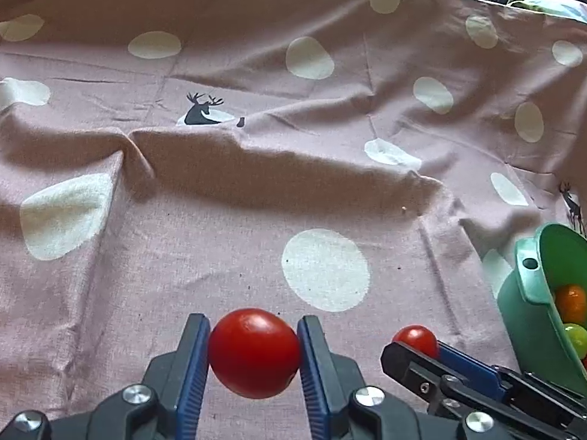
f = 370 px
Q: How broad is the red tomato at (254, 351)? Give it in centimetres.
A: 2.9 cm
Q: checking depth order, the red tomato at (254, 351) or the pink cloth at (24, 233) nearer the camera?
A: the red tomato
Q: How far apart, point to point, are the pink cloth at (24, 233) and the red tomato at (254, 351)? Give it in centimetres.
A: 17.6 cm
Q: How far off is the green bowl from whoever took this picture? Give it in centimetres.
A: 26.8 cm
